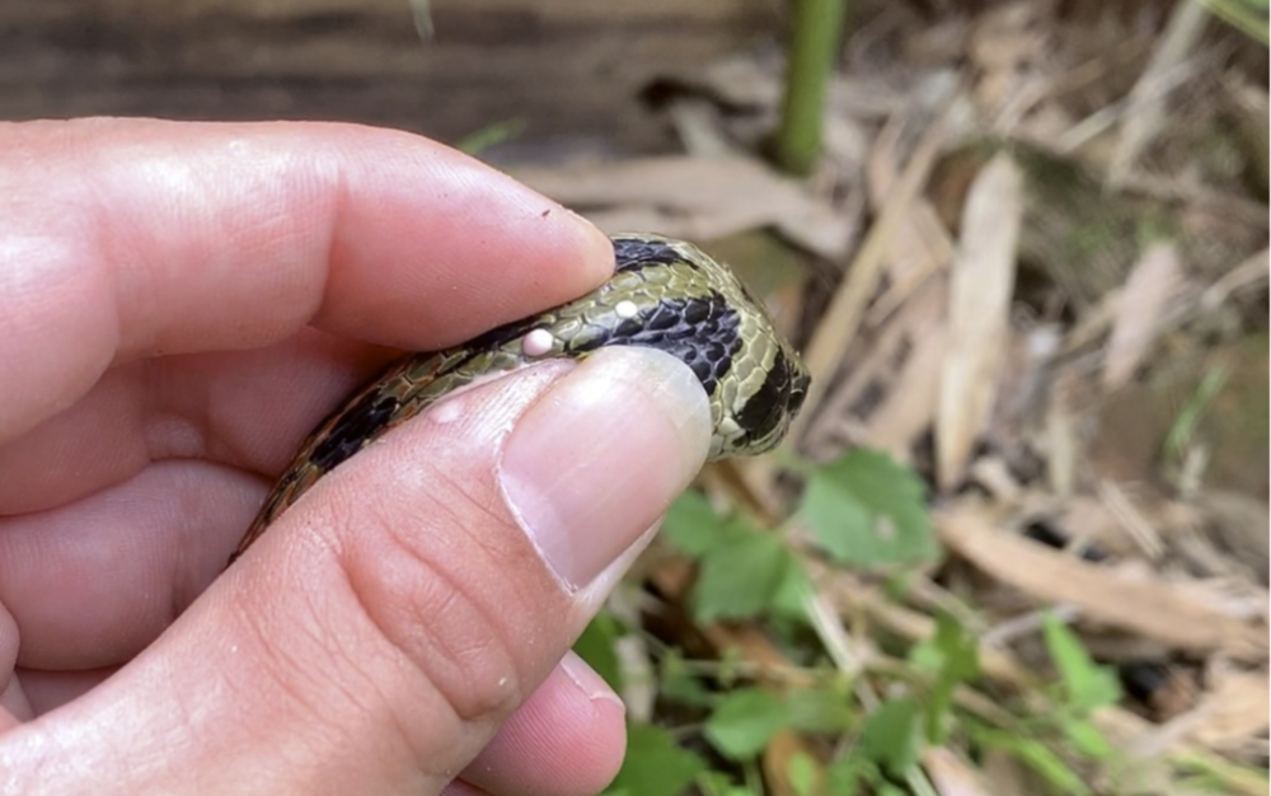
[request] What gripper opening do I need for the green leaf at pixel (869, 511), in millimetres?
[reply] about 28 millimeters
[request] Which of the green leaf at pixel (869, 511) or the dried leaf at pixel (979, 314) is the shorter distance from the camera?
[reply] the green leaf
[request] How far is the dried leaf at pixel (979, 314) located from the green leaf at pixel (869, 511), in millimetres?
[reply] about 89 millimeters
